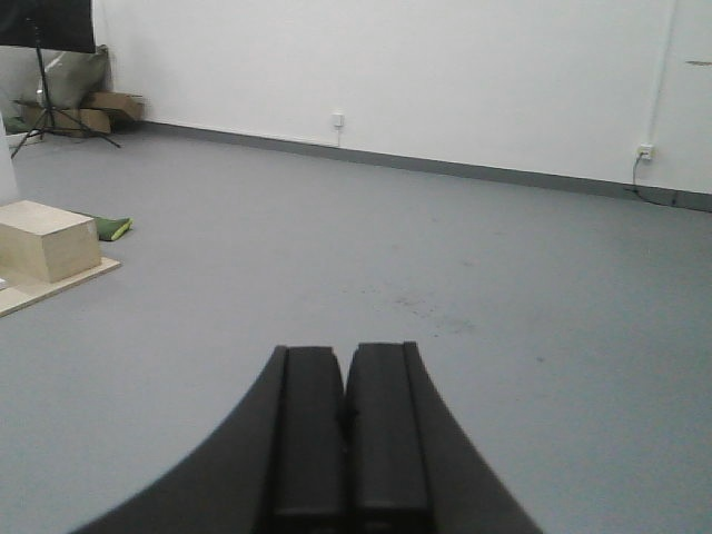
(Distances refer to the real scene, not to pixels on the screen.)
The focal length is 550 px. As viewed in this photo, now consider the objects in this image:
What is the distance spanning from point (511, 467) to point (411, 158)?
2.803m

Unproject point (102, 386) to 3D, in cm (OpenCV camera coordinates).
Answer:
(-68.1, 39.9, 155.2)

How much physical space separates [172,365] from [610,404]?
1240mm

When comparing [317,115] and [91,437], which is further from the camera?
[317,115]

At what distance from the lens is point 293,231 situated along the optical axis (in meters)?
2.720

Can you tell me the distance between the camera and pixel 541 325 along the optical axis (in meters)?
1.902

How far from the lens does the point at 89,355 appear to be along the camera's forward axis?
1698 mm

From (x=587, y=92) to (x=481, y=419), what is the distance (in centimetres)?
243.4

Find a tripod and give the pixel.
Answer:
(49, 107)

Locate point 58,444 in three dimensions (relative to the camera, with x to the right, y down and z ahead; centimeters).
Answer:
(-69.5, 48.4, 134.0)

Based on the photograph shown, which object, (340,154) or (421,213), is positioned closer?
(421,213)

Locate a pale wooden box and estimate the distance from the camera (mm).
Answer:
(45, 240), 2059 mm

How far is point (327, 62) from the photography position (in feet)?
13.005

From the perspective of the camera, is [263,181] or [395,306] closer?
[395,306]

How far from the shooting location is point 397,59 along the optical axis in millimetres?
3696

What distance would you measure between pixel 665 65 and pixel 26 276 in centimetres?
325.0

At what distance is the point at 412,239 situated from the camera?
263.8 centimetres

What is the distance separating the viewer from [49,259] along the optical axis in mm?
2085

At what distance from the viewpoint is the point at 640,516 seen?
3.824 feet
